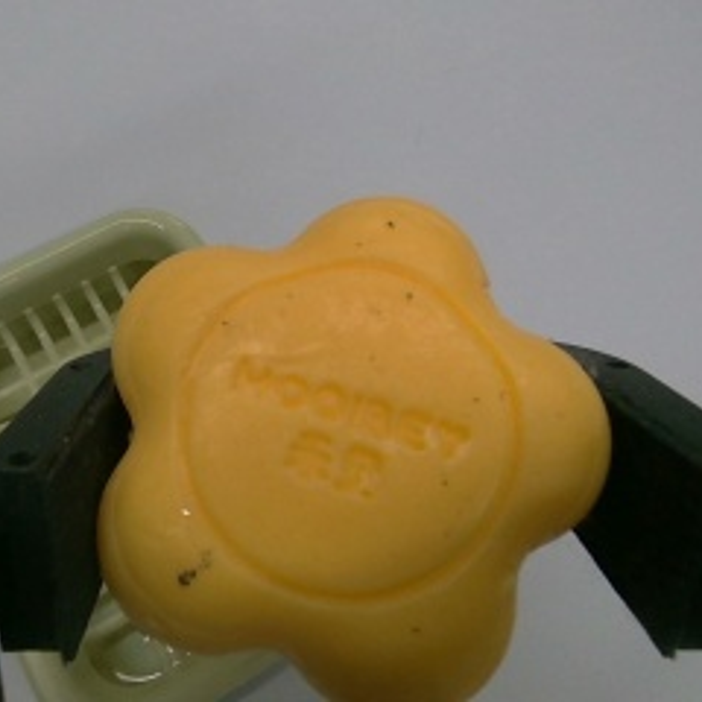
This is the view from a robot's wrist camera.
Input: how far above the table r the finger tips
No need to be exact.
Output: 3 inches.
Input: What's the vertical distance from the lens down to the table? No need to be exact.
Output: 7 inches.
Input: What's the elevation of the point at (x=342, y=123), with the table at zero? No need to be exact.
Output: 0 inches.
